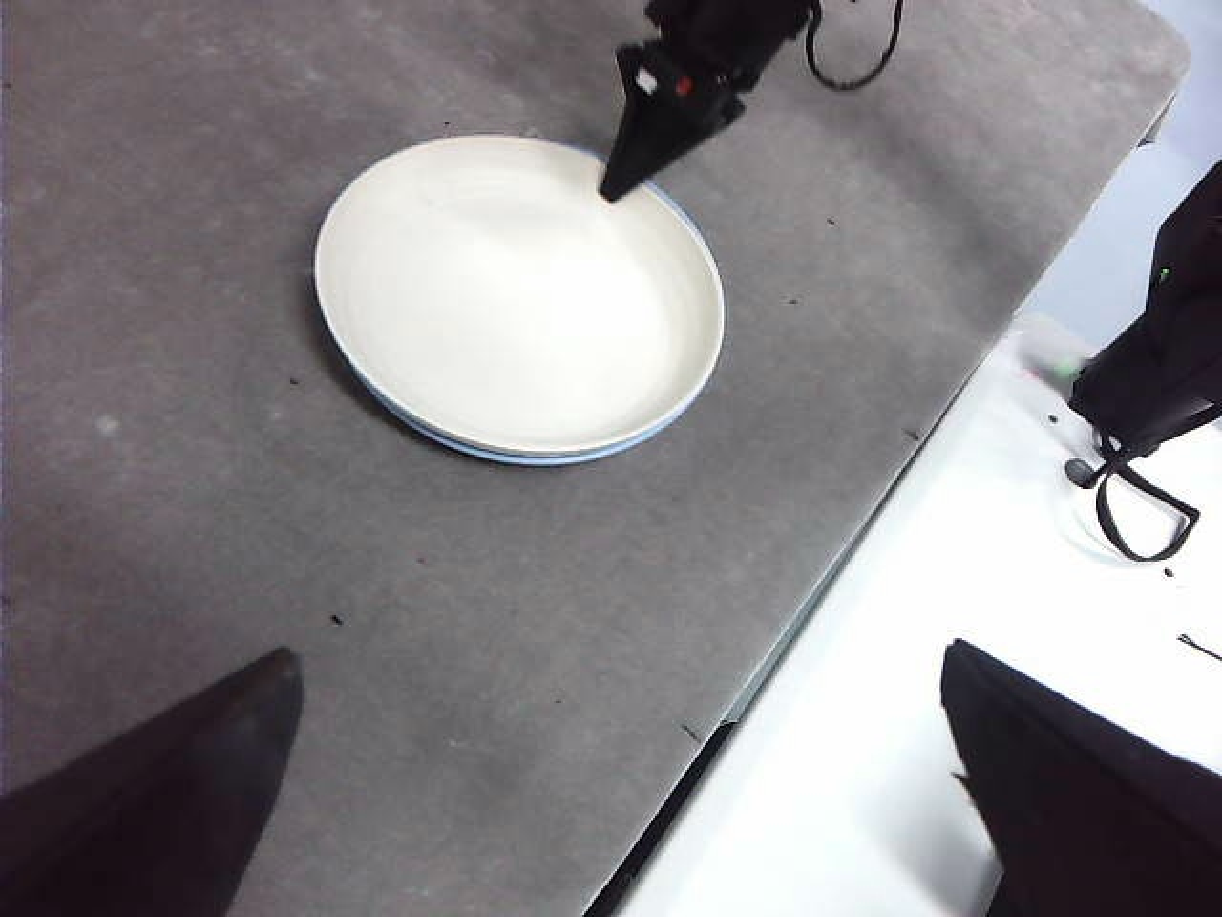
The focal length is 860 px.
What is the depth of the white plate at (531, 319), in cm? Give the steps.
True size: about 20.5 cm
Edge pixels: (322, 233), (713, 364)
Size in pixels = sqrt((713 - 322)^2 + (364 - 233)^2) = 412 px
Depth = focal length * true size / size in pixels = 860 * 20.5 / 412 = 42.8 cm
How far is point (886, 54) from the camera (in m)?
0.672
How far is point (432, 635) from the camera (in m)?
0.371
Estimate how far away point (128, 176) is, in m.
0.450
